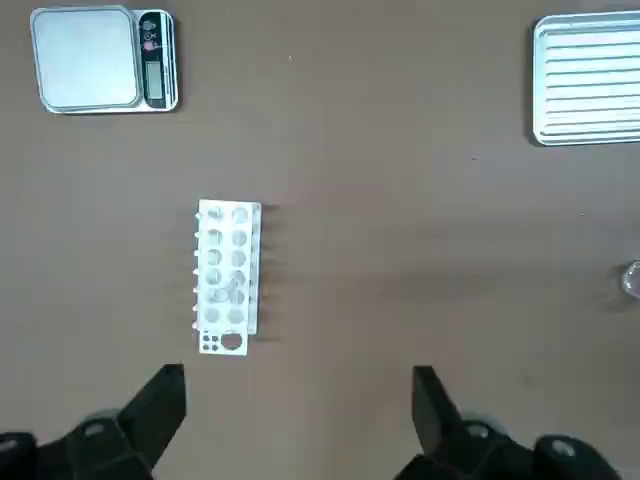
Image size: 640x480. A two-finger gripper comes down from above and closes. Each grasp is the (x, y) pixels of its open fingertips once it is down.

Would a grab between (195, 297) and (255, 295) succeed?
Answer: Yes

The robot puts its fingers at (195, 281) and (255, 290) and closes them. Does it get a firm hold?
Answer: Yes

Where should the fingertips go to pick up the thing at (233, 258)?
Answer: [[195, 281], [255, 282]]

